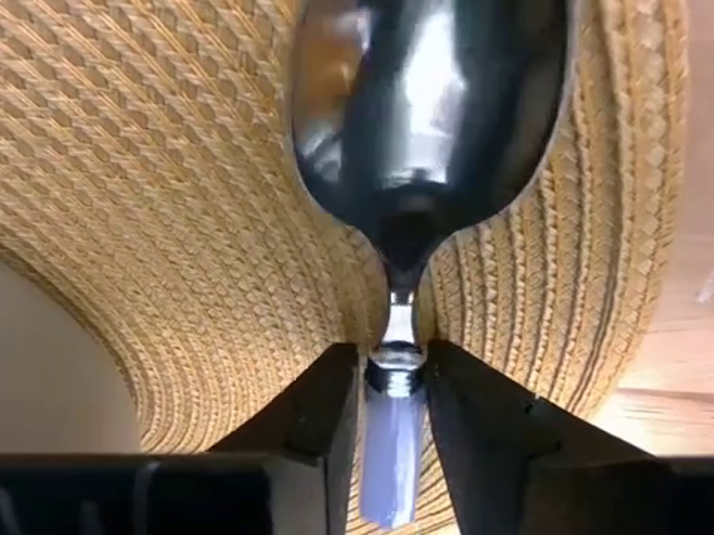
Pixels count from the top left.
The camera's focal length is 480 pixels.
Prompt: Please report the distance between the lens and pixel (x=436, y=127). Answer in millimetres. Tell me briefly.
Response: Looking through the camera, pixel (x=436, y=127) is about 72 mm away.

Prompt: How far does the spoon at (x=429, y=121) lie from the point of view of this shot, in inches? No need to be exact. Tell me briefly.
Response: The distance from the camera to the spoon at (x=429, y=121) is 3 in.

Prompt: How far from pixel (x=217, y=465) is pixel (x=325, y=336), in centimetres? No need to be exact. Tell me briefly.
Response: The Euclidean distance from pixel (x=325, y=336) to pixel (x=217, y=465) measures 7 cm.

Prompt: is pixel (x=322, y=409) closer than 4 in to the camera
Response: Yes.

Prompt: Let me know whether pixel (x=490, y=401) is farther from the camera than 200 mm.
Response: No.

